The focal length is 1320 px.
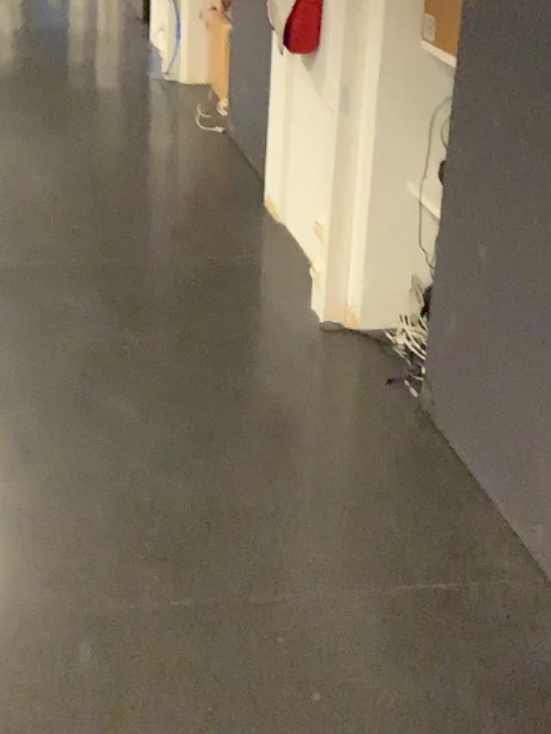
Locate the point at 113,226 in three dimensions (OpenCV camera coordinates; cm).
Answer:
(-56, -48, 451)

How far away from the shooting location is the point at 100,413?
3.29m

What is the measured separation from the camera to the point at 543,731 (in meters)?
2.32

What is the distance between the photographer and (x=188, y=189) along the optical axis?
16.1 ft

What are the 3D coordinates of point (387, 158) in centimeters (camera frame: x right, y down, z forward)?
(31, -58, 364)

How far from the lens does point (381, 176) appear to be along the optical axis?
368 cm

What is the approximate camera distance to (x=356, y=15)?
12.1ft

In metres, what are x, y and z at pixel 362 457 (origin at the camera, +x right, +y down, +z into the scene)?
(0.20, 0.21, 3.18)

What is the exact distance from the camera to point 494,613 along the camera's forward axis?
262cm

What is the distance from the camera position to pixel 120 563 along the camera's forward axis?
270cm

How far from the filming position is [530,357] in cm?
274

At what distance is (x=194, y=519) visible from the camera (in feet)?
9.44
